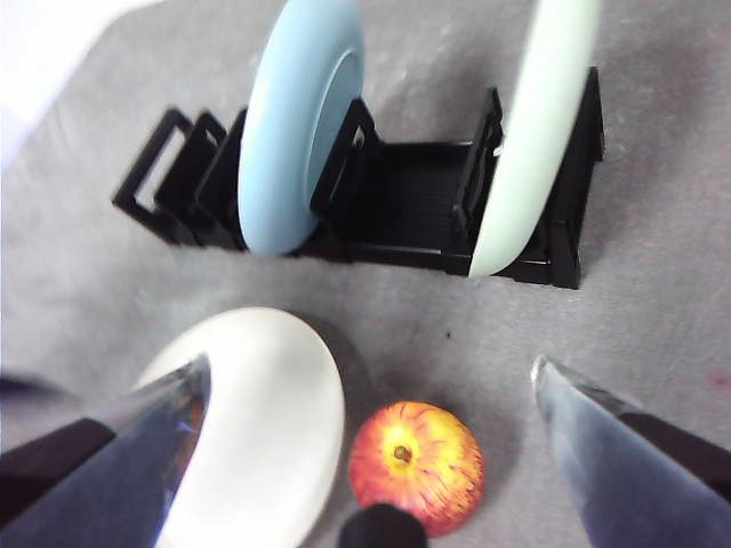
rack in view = Yes
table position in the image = <651, 331>
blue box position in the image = No blue box in this image
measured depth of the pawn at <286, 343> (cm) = Pawn not found
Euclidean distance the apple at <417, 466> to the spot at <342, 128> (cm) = 25.3
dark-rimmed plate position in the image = Not visible
